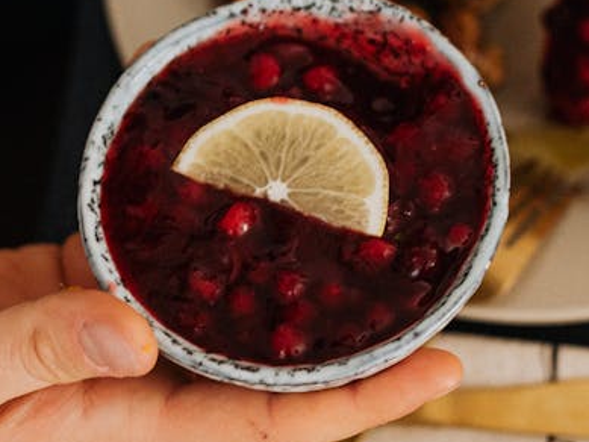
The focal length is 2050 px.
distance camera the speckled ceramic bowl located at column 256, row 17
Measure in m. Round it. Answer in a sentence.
The speckled ceramic bowl located at column 256, row 17 appears at a camera distance of 0.60 meters.
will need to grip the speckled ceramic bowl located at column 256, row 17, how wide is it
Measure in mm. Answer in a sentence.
To grasp the speckled ceramic bowl located at column 256, row 17, the gripper must open about 114 millimeters.
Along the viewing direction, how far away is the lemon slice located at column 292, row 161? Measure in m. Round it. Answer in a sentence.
In camera coordinates, the lemon slice located at column 292, row 161 has a depth of 0.57 meters.
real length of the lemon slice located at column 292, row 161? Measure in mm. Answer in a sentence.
The object referred to as the lemon slice located at column 292, row 161 is roughly 56 millimeters long.
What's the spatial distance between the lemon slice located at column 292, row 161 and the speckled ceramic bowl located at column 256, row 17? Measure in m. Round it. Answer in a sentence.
The distance from the lemon slice located at column 292, row 161 to the speckled ceramic bowl located at column 256, row 17 is 0.05 meters.
